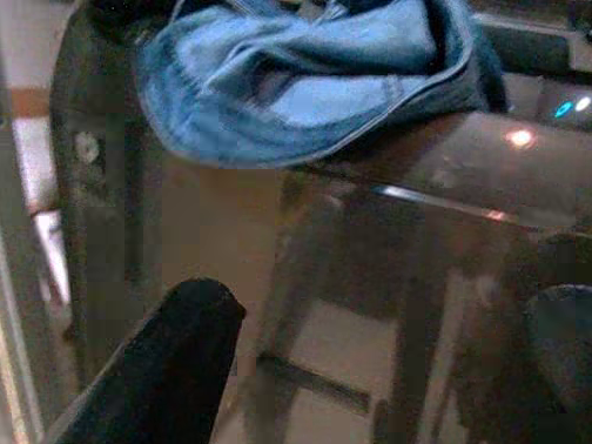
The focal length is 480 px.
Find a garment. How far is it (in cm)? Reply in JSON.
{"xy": [304, 82], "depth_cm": 23.9}
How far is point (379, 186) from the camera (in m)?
0.27
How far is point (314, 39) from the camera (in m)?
0.24
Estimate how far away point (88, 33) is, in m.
0.30
